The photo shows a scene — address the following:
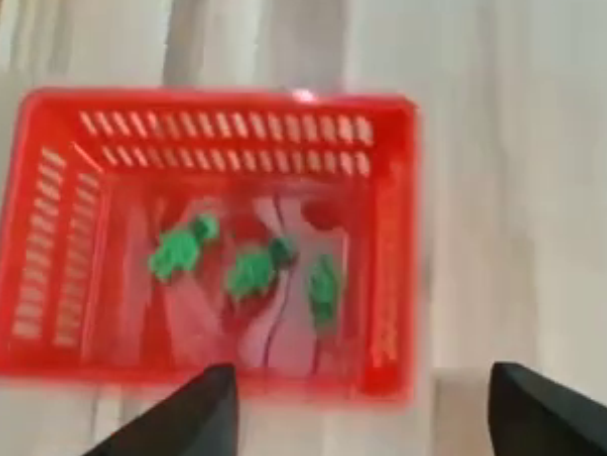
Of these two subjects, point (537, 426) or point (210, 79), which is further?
point (210, 79)

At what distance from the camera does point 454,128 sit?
299 millimetres

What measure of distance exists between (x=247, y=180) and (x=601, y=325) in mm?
165

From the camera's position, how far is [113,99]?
25.3 cm

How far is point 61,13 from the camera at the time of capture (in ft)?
1.09

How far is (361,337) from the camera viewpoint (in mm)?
272

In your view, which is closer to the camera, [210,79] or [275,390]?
[275,390]

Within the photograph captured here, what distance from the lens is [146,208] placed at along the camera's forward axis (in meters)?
0.30

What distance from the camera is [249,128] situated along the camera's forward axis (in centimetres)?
26.3

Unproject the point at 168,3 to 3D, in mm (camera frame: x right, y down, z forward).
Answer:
(-66, -110, 330)

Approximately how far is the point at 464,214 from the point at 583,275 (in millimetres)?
56

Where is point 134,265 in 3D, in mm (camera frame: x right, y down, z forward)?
(-75, 17, 289)

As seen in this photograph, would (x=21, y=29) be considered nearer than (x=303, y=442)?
No

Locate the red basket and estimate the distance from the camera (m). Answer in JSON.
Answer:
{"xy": [200, 249], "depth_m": 0.288}

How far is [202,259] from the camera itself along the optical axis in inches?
11.32

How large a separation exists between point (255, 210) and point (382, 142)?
0.07 m

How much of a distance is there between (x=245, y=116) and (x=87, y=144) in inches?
2.90

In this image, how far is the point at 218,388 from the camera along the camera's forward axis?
93 millimetres
